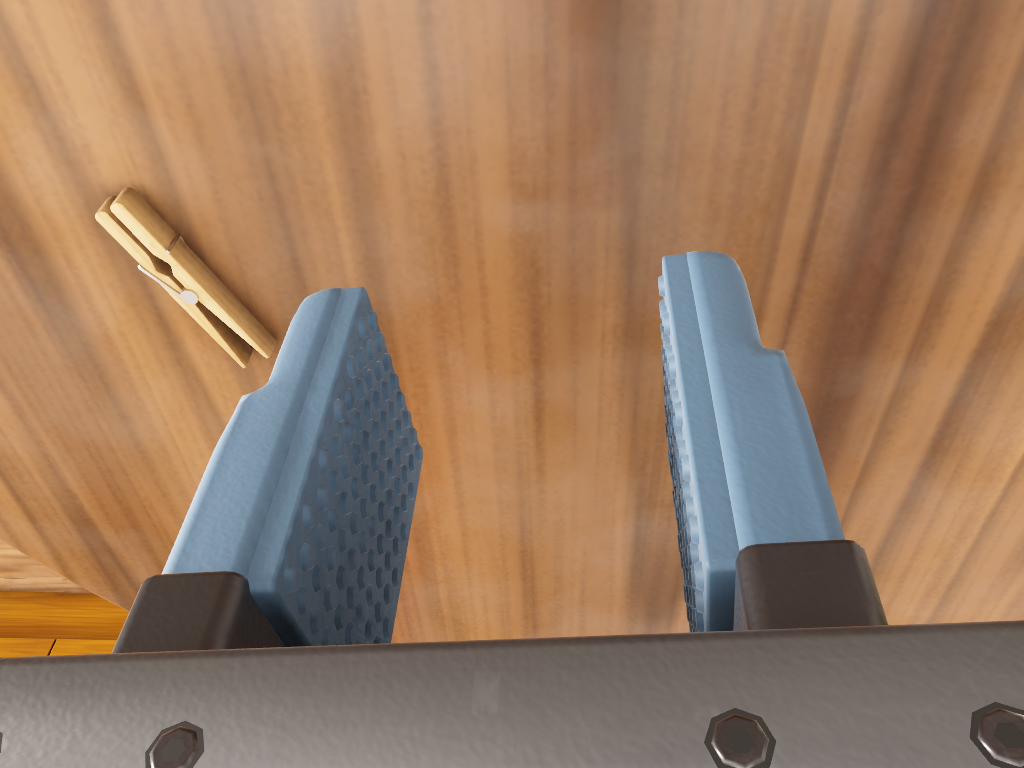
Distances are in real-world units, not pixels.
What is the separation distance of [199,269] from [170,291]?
12 mm

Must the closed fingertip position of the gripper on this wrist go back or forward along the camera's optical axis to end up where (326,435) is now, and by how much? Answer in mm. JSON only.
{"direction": "back", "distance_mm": 30}

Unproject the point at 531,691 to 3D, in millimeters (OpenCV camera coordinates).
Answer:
(2, 24, 64)

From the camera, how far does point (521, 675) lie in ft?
0.213

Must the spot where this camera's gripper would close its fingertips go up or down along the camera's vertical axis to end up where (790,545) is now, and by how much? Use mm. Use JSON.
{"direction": "down", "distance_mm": 18}

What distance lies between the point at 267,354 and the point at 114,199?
7.1cm

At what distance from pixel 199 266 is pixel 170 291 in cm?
1.3

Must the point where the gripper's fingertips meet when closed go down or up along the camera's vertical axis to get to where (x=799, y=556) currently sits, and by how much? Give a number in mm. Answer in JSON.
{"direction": "down", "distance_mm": 18}

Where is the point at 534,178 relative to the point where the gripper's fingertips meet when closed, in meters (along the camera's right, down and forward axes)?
(0.004, -0.061, 0.124)

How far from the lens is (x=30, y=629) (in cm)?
178.3

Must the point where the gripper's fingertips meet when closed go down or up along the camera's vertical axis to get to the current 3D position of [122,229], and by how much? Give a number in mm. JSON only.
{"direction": "up", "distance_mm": 46}

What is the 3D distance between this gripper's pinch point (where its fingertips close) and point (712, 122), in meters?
0.142

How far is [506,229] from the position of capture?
0.879ft

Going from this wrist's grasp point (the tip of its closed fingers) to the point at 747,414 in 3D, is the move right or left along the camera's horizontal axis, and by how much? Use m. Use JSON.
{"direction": "right", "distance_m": 0.023}

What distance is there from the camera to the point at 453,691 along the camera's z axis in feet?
0.213

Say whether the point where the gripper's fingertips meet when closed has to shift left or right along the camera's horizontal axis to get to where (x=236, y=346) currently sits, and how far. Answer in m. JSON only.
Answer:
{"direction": "left", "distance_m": 0.102}

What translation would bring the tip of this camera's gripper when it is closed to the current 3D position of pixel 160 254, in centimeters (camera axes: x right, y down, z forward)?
(-11.7, -3.9, 13.7)

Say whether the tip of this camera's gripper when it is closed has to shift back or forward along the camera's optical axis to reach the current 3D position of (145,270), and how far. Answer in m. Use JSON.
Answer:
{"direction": "forward", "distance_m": 0.141}

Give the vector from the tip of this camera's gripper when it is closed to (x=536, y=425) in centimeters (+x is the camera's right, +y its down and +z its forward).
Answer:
(0.7, 1.9, 19.9)

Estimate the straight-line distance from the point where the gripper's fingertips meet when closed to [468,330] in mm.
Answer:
168
